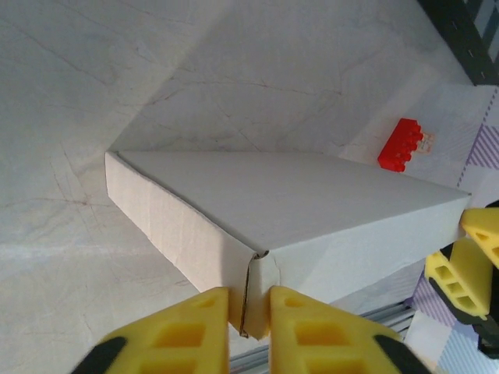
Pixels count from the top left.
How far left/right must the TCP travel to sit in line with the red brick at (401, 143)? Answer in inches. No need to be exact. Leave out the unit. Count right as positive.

7

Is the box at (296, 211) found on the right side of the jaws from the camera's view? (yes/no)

yes

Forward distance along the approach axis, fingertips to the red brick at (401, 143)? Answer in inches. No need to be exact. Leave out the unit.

11

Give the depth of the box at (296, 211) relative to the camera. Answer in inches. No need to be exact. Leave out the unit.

5

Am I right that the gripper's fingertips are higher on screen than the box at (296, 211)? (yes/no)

no

